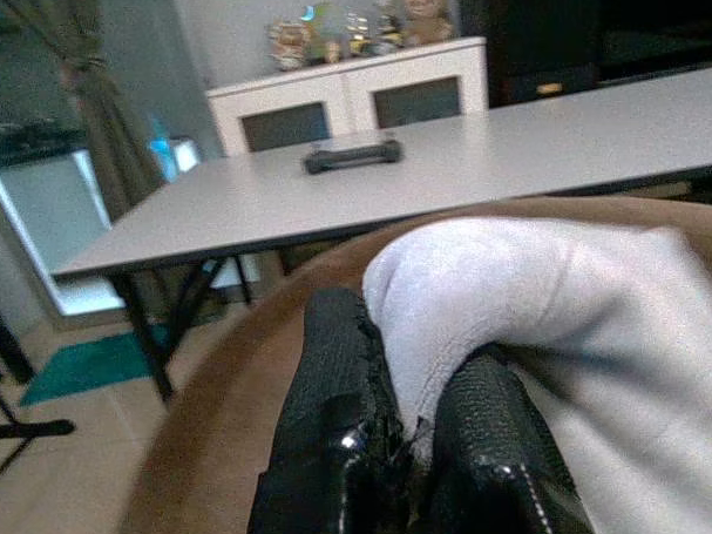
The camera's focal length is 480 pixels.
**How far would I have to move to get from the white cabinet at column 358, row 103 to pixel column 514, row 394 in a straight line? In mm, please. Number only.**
1213

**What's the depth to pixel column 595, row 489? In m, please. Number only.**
0.08

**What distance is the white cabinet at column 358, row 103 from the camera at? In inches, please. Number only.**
47

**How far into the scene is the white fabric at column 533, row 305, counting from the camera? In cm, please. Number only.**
7

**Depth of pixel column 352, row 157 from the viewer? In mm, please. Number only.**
918

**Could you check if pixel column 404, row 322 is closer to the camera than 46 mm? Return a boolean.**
False

